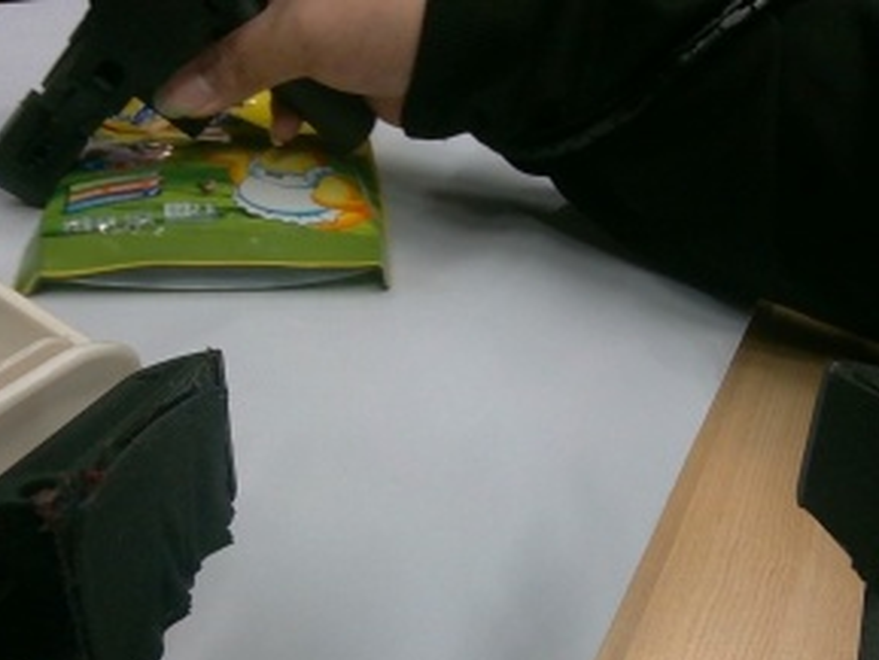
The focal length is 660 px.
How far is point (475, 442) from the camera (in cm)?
22.0
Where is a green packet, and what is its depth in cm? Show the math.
Position in the image: (217, 211)
Edges: (51, 198), (380, 192)
Apparent span = sqrt((380 - 51)^2 + (198 - 192)^2) = 329 px
Real span: about 13.0 cm
Depth = focal length * real span / apparent span = 660 * 13.0 / 329 = 26.1 cm
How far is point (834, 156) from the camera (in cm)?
24.2
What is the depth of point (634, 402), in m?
0.252
